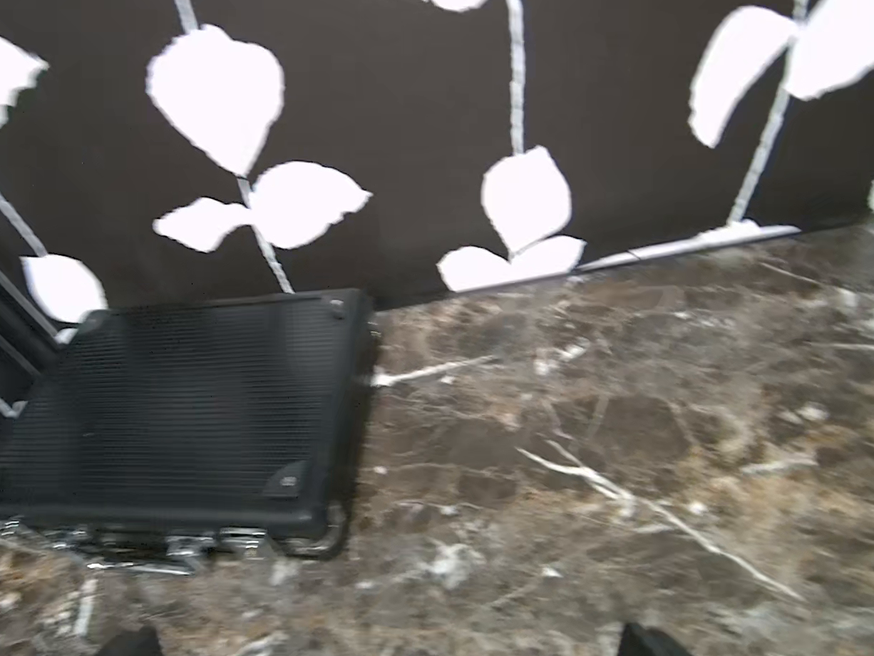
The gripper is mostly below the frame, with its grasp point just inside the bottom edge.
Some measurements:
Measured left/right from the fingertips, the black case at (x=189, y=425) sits 14.3 cm to the left.
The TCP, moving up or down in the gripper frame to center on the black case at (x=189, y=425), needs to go 9.5 cm down.
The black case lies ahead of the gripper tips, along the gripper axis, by 23.1 cm.
